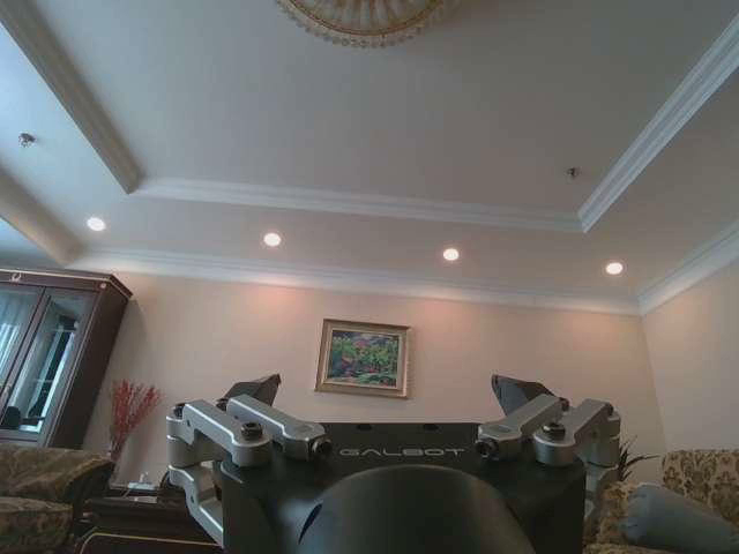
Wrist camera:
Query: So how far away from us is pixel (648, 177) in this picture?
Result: approximately 2.80m
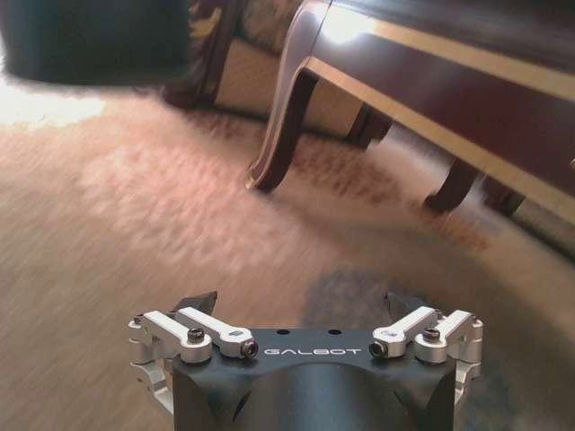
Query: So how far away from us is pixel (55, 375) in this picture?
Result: approximately 0.35m
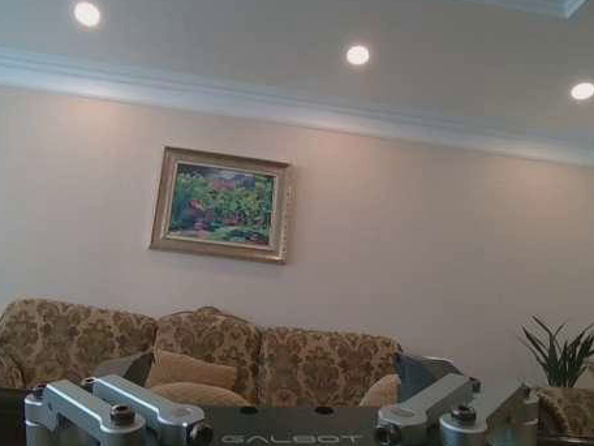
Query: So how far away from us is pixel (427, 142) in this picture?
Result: approximately 3.52m
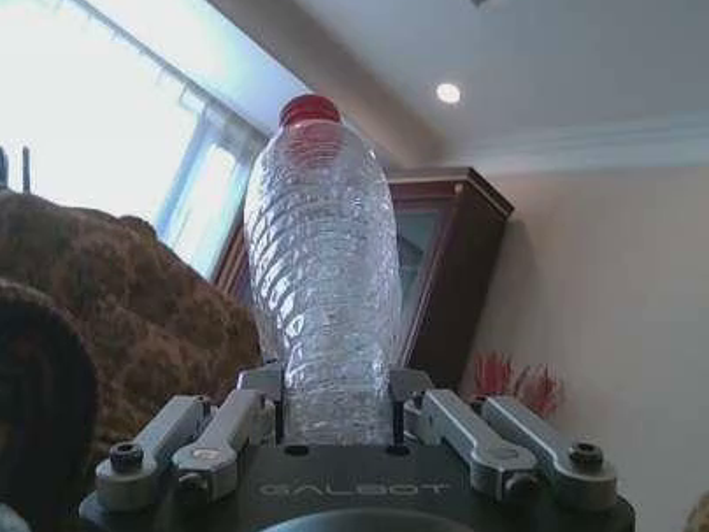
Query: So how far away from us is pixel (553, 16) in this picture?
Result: approximately 2.77m
